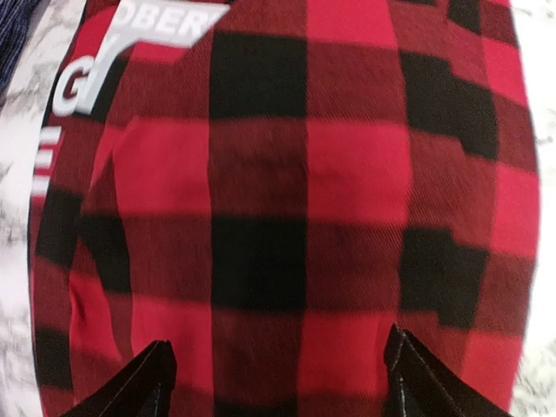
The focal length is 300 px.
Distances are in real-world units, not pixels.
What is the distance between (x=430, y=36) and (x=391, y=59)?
30 millimetres

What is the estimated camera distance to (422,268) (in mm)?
109

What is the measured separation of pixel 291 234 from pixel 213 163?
42 mm

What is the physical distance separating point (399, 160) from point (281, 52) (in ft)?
0.227

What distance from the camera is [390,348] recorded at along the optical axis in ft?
0.293

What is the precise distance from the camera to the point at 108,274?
0.120m

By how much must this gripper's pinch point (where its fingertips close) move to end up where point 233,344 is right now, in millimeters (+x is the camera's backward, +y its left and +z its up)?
(-15, 16, -2)

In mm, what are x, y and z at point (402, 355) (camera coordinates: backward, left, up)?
(-79, -41, -46)

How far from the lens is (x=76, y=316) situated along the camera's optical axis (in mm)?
116

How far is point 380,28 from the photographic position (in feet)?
0.389

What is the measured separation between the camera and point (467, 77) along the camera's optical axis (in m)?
0.114

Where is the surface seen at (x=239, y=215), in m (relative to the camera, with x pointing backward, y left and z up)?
(-0.115, 0.012, -0.004)

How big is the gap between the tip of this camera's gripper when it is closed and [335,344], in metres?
0.029

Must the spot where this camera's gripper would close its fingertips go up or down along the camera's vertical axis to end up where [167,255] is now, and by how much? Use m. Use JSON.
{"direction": "up", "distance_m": 0.032}

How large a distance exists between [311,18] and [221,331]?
144 millimetres

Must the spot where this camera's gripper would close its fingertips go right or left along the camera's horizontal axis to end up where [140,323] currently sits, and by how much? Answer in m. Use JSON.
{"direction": "left", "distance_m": 0.057}

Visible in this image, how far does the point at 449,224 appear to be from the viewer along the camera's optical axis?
0.357 ft

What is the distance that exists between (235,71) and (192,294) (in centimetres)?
9.7

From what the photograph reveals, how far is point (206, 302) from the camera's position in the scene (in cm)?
11.3

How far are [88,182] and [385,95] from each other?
0.464 feet

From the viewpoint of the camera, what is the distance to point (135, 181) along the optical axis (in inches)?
4.78

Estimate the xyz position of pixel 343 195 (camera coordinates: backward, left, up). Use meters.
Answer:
(-0.114, -0.028, 0.004)
